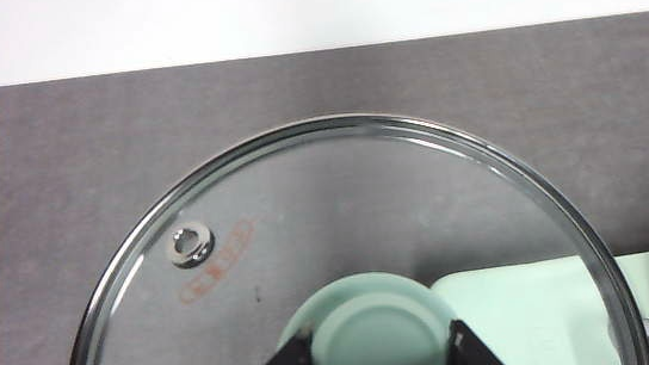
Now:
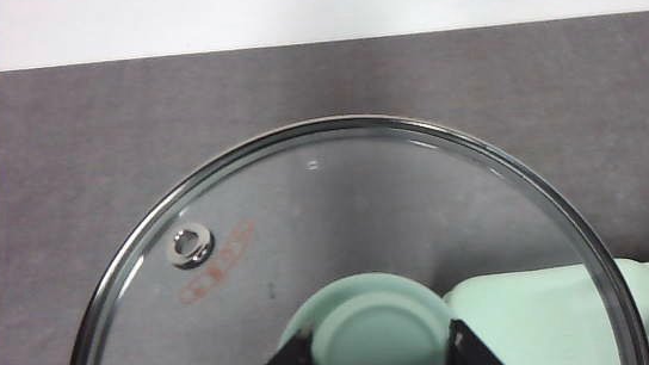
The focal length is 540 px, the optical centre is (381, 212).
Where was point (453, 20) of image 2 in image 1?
[429, 29]
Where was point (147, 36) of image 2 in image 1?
[130, 50]
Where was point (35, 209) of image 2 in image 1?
[23, 221]
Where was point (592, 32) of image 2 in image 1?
[563, 37]
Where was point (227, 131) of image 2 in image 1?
[210, 141]
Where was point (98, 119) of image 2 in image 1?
[83, 132]
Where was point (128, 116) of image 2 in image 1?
[113, 128]
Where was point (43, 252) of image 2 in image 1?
[31, 262]
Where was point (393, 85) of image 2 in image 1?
[371, 92]
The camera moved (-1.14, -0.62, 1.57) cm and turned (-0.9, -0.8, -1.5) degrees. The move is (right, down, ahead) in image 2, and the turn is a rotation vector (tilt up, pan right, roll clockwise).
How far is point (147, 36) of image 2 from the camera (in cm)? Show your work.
In image 1: (130, 50)
Lens distortion: small
Corrected for the turn = (130, 50) rotated by (0.9, 0.8, 1.5) degrees = (142, 35)
Disparity in x = 142 - 147 = -5 px, too small to triangulate
Depth by eye ~ 57.4 cm
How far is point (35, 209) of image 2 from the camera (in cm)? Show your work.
In image 1: (23, 221)
Lens distortion: small
Corrected for the turn = (23, 221) rotated by (0.9, 0.8, 1.5) degrees = (34, 203)
Disparity in y = 203 - 209 = -6 px, too small to triangulate
Depth by eye ~ 51.8 cm
